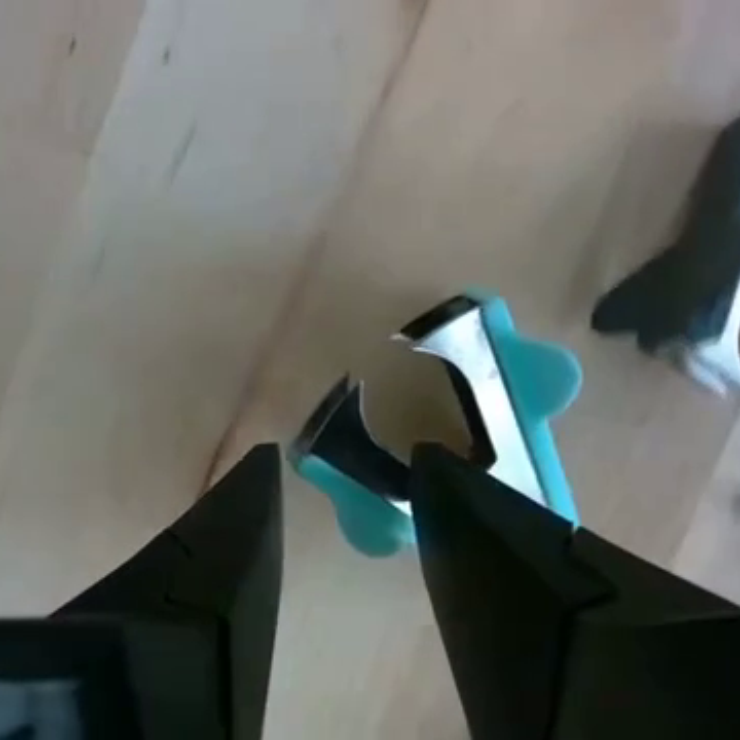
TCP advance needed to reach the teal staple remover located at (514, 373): 0.013 m.
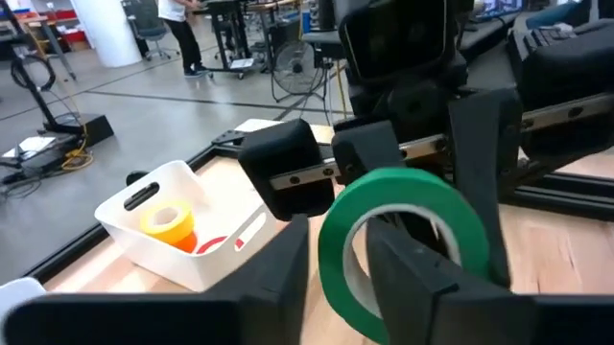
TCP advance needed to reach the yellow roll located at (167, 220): 0.261 m.
